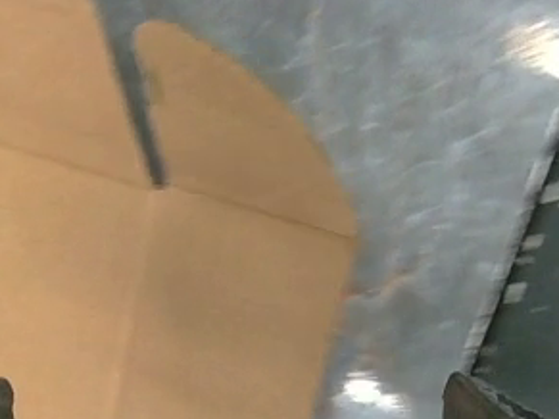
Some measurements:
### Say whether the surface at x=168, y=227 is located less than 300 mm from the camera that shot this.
yes

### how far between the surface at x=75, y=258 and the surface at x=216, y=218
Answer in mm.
51 mm

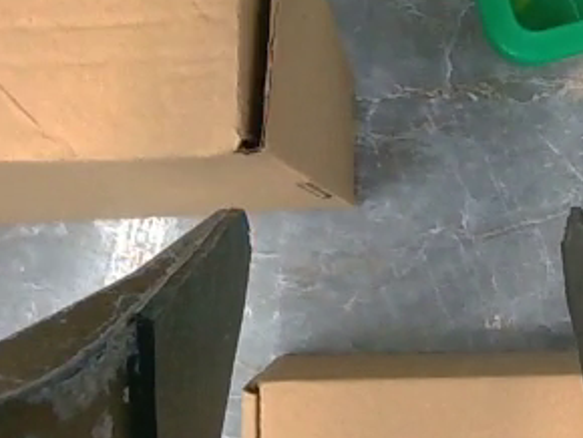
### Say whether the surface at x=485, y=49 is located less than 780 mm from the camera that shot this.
yes

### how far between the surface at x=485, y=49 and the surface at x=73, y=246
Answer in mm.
202 mm

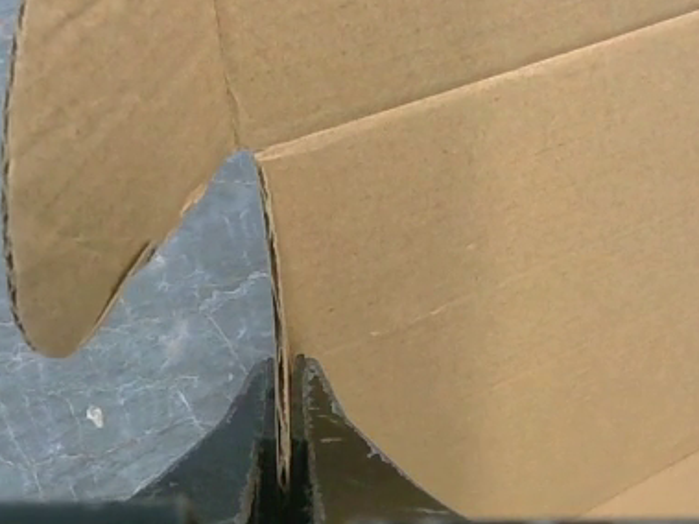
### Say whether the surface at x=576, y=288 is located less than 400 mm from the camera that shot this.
yes

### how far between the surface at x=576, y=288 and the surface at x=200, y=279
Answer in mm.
219 mm

